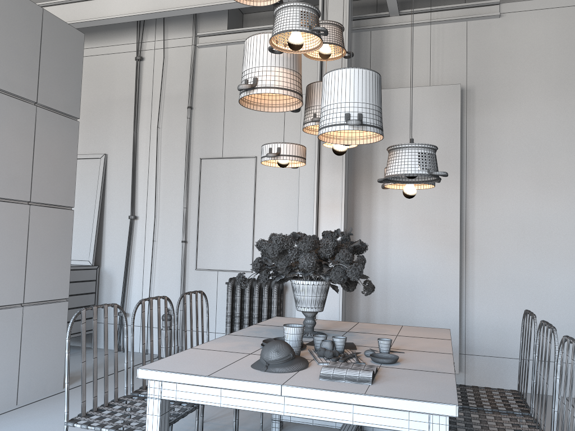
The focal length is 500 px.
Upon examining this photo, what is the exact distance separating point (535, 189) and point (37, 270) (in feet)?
15.1

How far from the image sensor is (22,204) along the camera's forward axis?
3.98 meters

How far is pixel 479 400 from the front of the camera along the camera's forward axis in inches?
112

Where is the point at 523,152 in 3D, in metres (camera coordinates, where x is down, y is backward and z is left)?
(-0.62, -4.92, -2.33)

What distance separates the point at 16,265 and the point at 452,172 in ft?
13.1

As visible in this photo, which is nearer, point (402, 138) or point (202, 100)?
point (402, 138)

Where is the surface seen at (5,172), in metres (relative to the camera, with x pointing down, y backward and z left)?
(-0.33, -3.82, 2.16)

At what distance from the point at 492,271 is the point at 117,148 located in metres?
4.63

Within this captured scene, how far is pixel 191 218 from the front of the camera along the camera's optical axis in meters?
5.94

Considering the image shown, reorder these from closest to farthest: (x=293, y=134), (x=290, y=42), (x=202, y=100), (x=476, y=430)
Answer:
(x=476, y=430)
(x=290, y=42)
(x=293, y=134)
(x=202, y=100)

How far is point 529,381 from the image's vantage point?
475 centimetres

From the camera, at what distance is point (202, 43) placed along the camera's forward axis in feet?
19.7

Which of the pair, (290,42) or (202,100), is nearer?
(290,42)

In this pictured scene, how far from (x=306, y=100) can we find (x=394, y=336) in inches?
64.9

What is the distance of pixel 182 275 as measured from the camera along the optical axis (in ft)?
19.2

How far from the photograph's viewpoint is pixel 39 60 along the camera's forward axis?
4.12 metres

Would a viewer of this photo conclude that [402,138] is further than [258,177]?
No

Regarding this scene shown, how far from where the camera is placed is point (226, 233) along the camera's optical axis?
19.0 ft

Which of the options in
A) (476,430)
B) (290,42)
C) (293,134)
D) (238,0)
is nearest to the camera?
(476,430)

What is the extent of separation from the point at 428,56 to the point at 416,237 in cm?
192

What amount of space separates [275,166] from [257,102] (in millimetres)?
525

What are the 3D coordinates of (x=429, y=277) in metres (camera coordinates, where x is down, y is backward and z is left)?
(0.61, -4.93, -1.40)

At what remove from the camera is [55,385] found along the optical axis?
433cm
